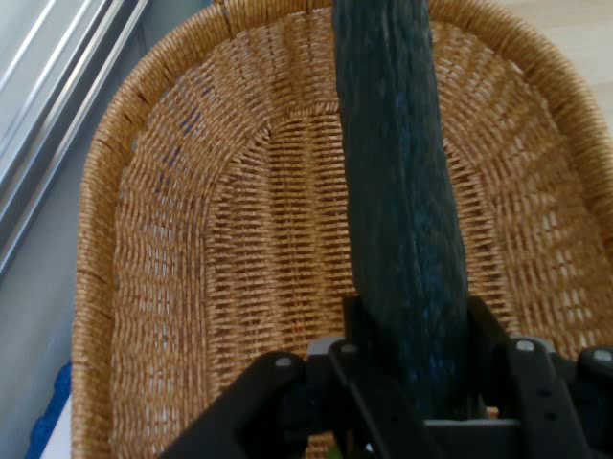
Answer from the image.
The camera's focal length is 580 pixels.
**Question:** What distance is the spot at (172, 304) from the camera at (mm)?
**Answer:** 307 millimetres

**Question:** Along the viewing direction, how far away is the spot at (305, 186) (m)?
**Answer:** 0.34 metres

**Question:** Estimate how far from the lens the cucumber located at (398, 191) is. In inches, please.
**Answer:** 6 inches

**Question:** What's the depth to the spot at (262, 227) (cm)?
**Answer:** 33 centimetres

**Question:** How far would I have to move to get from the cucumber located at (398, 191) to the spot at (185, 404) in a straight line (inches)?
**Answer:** 7 inches

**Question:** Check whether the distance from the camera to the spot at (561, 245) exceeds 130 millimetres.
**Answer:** Yes

